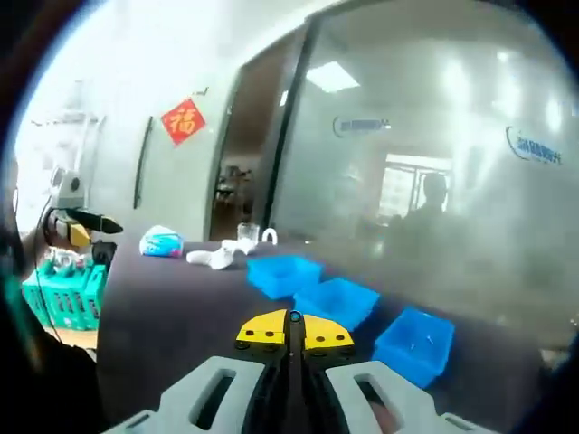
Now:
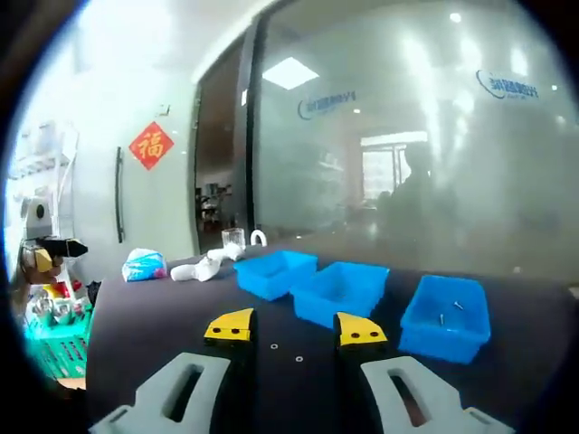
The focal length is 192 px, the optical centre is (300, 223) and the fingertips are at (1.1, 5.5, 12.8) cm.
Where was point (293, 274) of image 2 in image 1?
[299, 280]
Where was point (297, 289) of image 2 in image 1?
[299, 295]
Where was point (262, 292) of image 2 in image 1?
[268, 290]
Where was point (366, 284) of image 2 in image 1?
[357, 303]
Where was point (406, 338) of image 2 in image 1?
[377, 355]
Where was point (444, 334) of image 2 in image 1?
[410, 359]
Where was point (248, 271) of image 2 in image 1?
[260, 269]
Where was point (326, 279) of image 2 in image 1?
[325, 291]
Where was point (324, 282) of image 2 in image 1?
[323, 293]
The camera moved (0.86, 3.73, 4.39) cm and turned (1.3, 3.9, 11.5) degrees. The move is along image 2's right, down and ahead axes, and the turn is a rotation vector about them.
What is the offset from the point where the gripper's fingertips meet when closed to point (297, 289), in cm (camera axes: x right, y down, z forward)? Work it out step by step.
In image 1: (299, 295)
Lens distortion: too large to triangulate
Depth ≈ 28.4 cm
Right of the camera ≈ -0.4 cm
Down from the camera ≈ 10.3 cm
From the fingertips = (right, down, depth) - fingertips = (-0.4, 10.3, 28.4) - (1.1, 5.5, 12.8) = (-1.5, 4.8, 15.6) cm
If I closed now, would that point be between the fingertips? no
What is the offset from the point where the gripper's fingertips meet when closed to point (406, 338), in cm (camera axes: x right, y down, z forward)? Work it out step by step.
In image 1: (377, 355)
Lens distortion: too large to triangulate
Depth ≈ 17.5 cm
Right of the camera ≈ 12.9 cm
Down from the camera ≈ 14.0 cm
From the fingertips = (right, down, depth) - fingertips = (12.9, 14.0, 17.5) - (1.1, 5.5, 12.8) = (11.8, 8.5, 4.7) cm
If I closed now, would that point be between the fingertips? no
